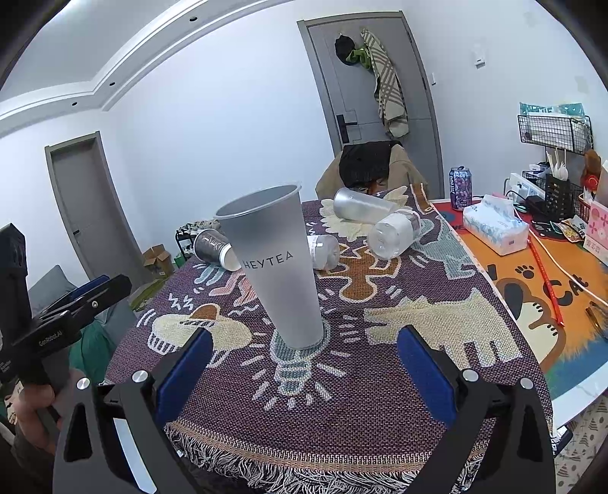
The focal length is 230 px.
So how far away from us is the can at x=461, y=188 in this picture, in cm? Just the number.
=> 48.2
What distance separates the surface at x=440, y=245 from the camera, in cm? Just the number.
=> 39.6
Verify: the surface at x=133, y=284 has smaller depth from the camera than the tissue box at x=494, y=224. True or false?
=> False
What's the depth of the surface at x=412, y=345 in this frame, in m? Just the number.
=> 0.096
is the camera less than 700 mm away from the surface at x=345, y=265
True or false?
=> True
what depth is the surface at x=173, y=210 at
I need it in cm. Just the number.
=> 221.9
